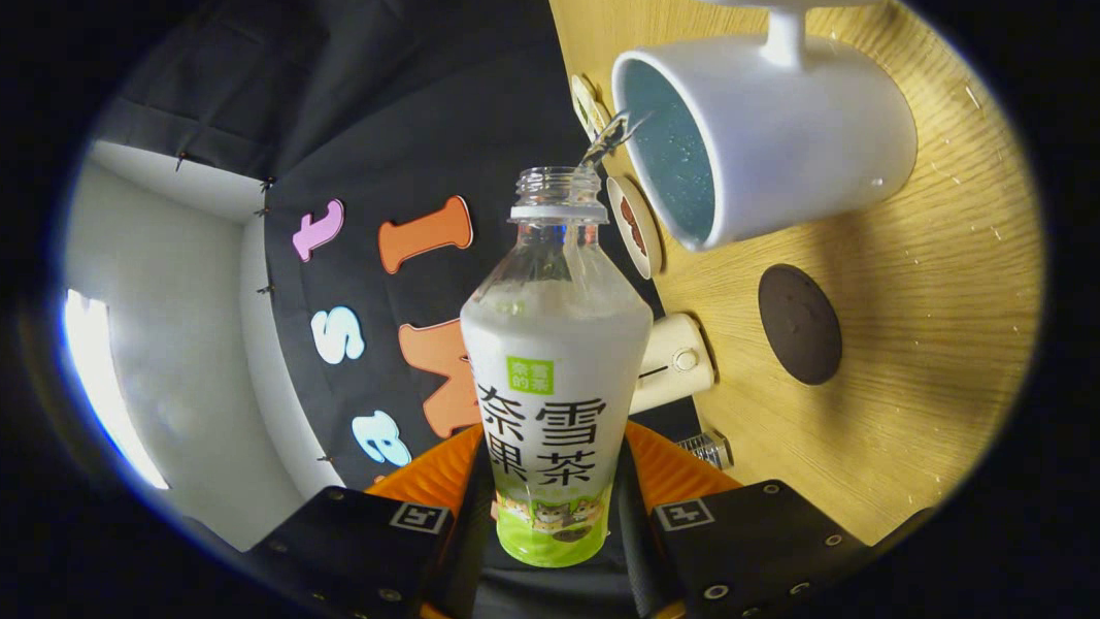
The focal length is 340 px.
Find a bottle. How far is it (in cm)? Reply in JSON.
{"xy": [557, 315], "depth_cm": 8.5}
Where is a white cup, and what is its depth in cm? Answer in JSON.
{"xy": [772, 147], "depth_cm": 7.5}
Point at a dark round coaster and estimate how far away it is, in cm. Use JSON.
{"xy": [799, 320], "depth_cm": 22.2}
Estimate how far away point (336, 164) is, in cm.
100.2
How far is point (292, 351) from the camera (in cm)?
98.2
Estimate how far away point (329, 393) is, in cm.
91.2
